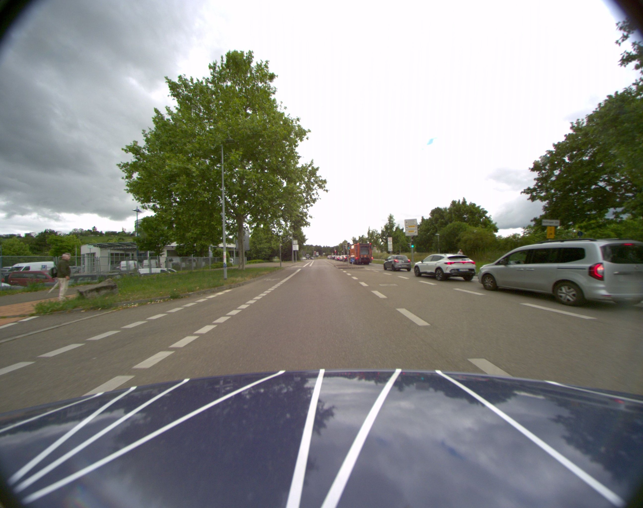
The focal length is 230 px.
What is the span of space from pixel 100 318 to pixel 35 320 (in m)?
1.56

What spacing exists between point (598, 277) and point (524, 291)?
2002 millimetres

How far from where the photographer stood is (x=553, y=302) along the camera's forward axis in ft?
24.0

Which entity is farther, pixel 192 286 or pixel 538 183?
pixel 538 183

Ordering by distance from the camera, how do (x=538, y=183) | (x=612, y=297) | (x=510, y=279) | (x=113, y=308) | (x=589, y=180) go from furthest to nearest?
1. (x=538, y=183)
2. (x=589, y=180)
3. (x=510, y=279)
4. (x=113, y=308)
5. (x=612, y=297)

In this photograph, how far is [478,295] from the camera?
8.89 m

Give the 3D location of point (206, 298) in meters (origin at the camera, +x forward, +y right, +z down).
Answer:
(9.31, -4.82, 1.72)

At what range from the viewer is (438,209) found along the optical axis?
1581 inches

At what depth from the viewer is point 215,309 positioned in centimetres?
722

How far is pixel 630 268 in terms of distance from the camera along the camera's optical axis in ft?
17.7

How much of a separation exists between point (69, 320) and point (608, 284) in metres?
14.2

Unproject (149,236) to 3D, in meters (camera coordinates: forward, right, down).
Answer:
(31.93, -24.50, -2.82)

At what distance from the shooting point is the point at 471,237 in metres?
27.0

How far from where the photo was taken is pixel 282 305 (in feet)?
25.1

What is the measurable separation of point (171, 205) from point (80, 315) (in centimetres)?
953

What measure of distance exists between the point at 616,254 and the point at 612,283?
79 centimetres

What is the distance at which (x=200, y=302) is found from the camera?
8434mm

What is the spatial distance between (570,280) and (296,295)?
8.53 m

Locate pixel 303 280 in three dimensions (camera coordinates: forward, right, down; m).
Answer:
(14.76, -1.28, 1.55)

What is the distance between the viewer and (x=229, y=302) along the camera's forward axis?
8278 mm

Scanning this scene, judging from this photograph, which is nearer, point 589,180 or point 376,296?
point 376,296

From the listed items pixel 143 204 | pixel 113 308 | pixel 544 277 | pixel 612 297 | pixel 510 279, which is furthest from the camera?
pixel 143 204

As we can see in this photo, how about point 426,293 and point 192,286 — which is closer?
point 426,293
